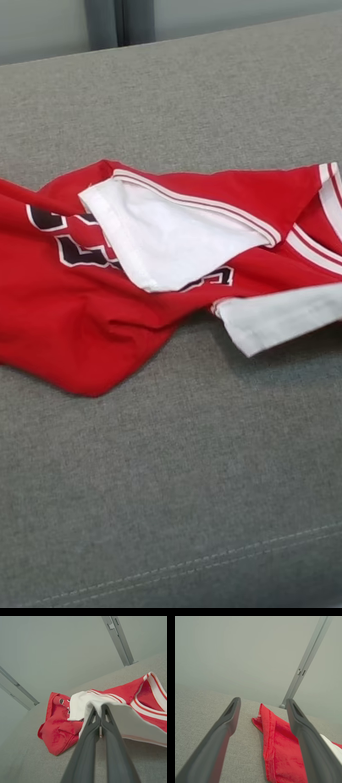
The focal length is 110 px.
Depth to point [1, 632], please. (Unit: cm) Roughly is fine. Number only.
81
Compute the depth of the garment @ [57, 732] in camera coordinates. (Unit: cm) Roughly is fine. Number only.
27
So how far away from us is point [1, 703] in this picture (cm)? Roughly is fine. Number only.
99
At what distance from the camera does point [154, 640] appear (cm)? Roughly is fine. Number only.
56
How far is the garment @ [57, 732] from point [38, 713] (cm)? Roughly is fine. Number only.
31
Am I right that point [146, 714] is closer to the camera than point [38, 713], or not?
Yes
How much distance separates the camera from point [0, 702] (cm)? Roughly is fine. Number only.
98
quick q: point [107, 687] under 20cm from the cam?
No
